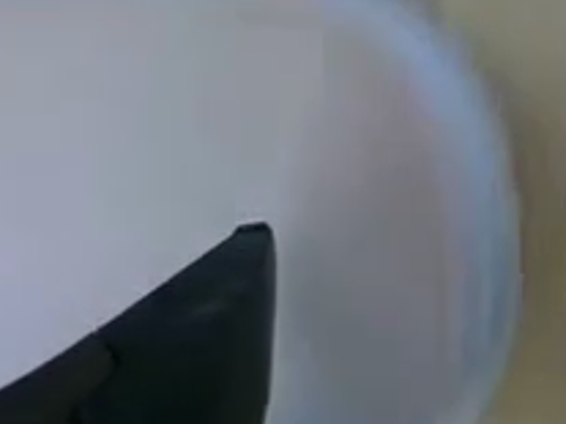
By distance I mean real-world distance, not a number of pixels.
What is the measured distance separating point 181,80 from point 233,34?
0.036 feet

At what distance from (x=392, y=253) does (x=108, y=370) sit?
5.9 cm

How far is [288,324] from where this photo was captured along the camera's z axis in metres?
0.13

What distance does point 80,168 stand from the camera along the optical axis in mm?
142

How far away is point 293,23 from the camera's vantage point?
0.410 ft

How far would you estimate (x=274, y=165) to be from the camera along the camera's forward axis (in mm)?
129

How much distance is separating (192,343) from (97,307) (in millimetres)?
69

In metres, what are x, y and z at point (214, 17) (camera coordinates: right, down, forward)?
(-0.010, -0.029, 0.130)

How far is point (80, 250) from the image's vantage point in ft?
0.47

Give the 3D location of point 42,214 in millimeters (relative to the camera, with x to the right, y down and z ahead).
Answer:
(-38, 0, 145)

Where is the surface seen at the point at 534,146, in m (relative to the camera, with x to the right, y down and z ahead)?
(0.033, -0.009, 0.114)

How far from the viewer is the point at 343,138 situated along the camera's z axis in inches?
4.89

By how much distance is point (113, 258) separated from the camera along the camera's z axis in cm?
14.1

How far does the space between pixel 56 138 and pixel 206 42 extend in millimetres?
30

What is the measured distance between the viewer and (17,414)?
65 mm

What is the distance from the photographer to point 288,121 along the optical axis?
12.7cm

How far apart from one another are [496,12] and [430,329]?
4.3cm
